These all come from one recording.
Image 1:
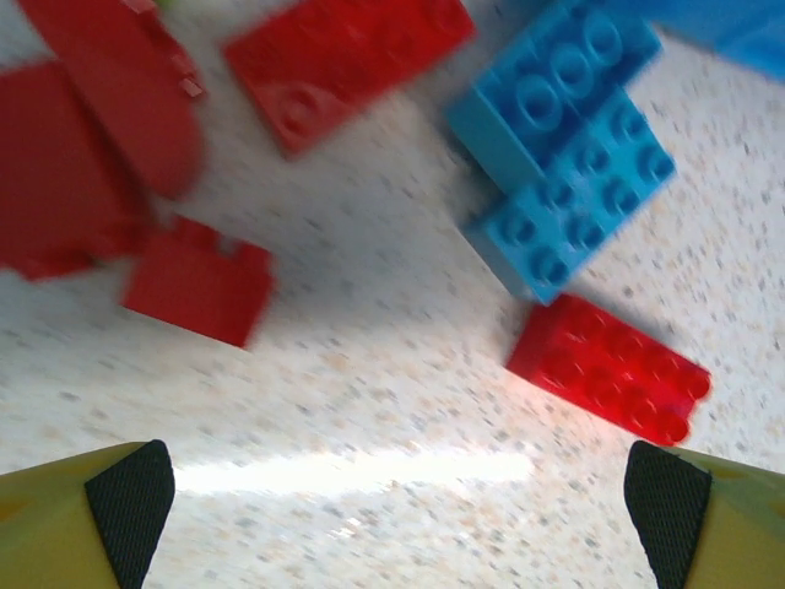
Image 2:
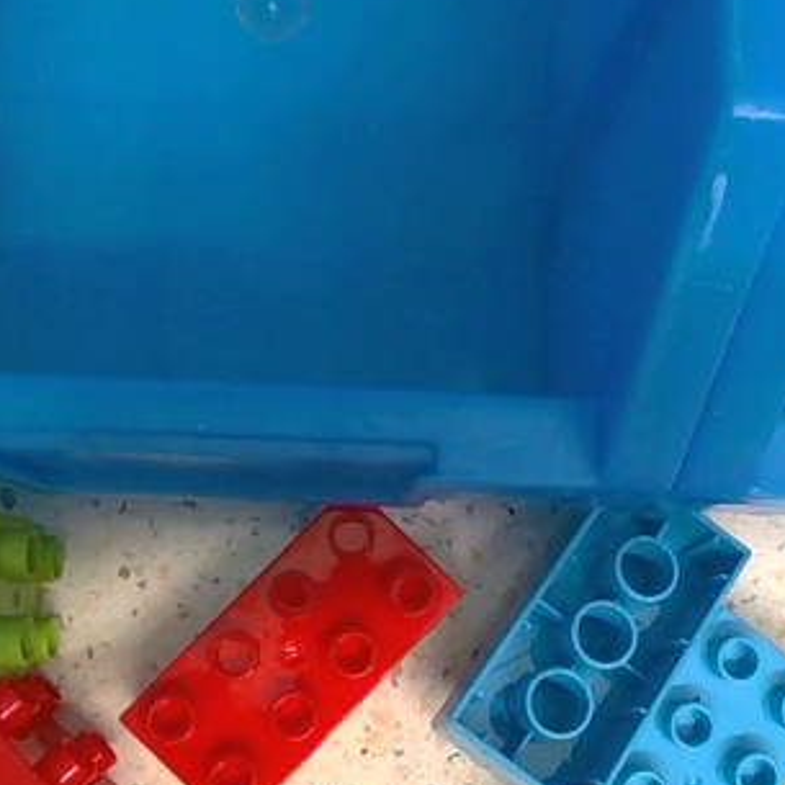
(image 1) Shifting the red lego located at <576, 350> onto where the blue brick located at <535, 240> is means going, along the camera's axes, 1.6cm to the left, 3.4cm up and 1.0cm back.
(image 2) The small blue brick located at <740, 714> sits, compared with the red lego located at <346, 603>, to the right in the photo.
